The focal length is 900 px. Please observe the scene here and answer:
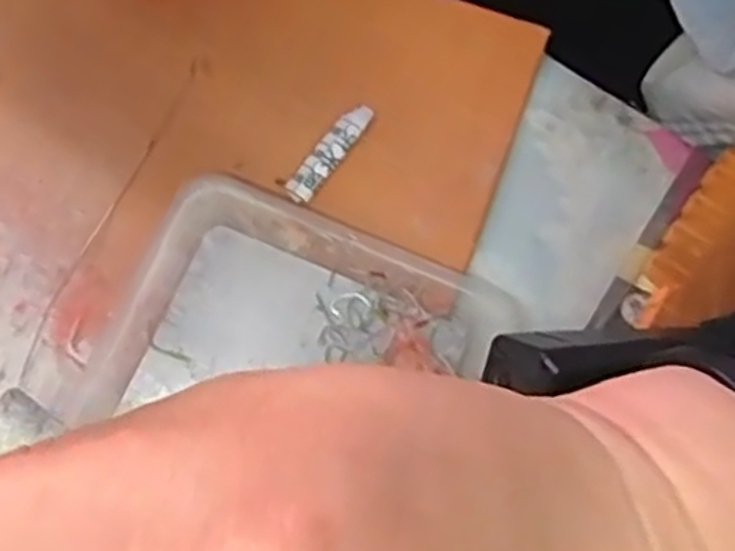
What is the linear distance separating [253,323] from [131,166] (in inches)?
2.48

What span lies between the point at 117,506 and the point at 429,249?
18.4 centimetres

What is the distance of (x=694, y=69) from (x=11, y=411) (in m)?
0.22

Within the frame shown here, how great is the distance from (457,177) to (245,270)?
70 millimetres

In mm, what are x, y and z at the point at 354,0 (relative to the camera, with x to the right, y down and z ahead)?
(-4, -88, 288)

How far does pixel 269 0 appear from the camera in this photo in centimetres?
28.9

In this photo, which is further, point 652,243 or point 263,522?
point 652,243

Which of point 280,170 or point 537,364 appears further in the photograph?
point 280,170

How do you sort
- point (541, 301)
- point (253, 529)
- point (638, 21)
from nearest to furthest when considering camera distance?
point (253, 529), point (541, 301), point (638, 21)

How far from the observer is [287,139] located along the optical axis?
0.28 metres

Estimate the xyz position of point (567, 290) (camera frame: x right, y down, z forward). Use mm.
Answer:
(60, 4, 267)

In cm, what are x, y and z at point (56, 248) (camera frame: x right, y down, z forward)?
(-9.2, -0.8, 27.1)

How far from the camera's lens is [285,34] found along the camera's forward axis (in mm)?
287

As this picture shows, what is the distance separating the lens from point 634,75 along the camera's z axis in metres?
0.43

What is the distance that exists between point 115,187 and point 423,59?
10.2 centimetres

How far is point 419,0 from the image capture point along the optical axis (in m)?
0.29

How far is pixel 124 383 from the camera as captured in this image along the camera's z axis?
0.26m

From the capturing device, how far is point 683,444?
0.15 m

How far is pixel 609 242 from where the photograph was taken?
271mm

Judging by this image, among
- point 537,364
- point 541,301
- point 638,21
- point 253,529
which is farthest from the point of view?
point 638,21

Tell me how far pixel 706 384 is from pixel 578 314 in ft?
0.34

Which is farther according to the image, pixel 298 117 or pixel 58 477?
pixel 298 117

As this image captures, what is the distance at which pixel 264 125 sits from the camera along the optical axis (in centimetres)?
28.2
